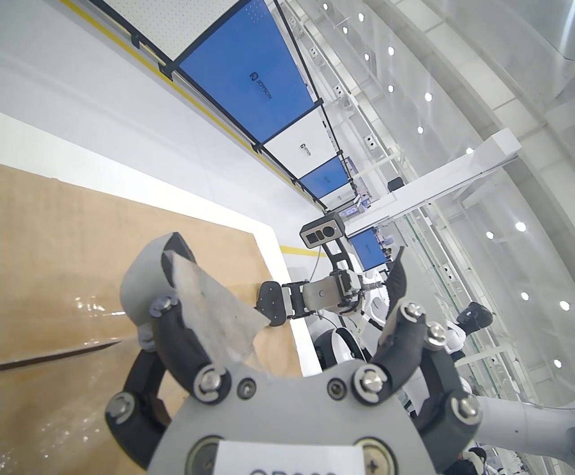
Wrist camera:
The range from the camera to the point at x=143, y=69 is 1.6 metres.
The estimated distance from the point at x=485, y=199 to the box lid at x=90, y=251 is 6.7 metres.
Seen from the camera, the point at x=154, y=136 lies at a depth of 1.4 metres.
The point at x=485, y=199 is more remote from the camera than the box lid at x=90, y=251 by 4.7 metres.
The point at x=143, y=69 and the point at x=239, y=134 sit about 1.3 metres from each other.
In this photo, of the point at x=239, y=134 and the point at x=417, y=308, the more distant one is the point at x=239, y=134.
Relative to the point at x=240, y=129, the point at x=477, y=155 is further back by 1.3 metres.
